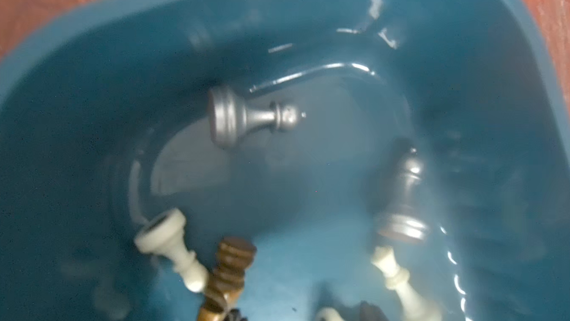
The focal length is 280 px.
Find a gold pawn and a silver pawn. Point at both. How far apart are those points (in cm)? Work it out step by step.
Gold pawn: pixel (237, 250), depth ≈ 12.8 cm
Silver pawn: pixel (234, 118), depth ≈ 12.1 cm
Gap across the image ≈ 5.5 cm
Depth gap = 12.8 - 12.1 = 0.7 cm
Total distance = √(gap across the image² + depth gap²) = √(5.5² + 0.7²) = 5.5 cm
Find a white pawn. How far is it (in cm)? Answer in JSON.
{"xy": [420, 311], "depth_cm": 14.5}
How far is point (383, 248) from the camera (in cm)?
14.3
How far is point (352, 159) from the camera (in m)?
0.144
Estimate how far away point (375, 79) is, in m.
0.146
